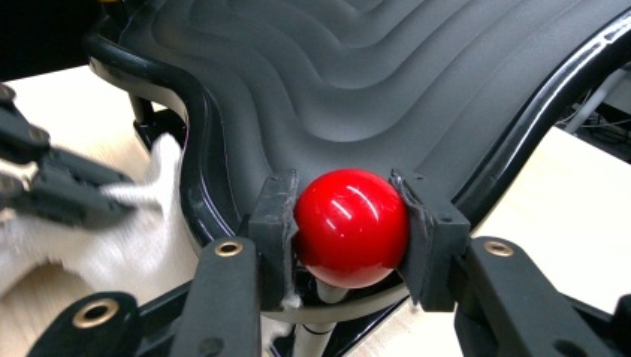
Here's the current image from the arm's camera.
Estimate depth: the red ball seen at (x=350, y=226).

Roughly 7.8 centimetres from the viewpoint.

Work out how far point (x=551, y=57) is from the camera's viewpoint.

Maybe 12.9 centimetres.

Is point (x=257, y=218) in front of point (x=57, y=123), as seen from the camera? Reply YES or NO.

YES

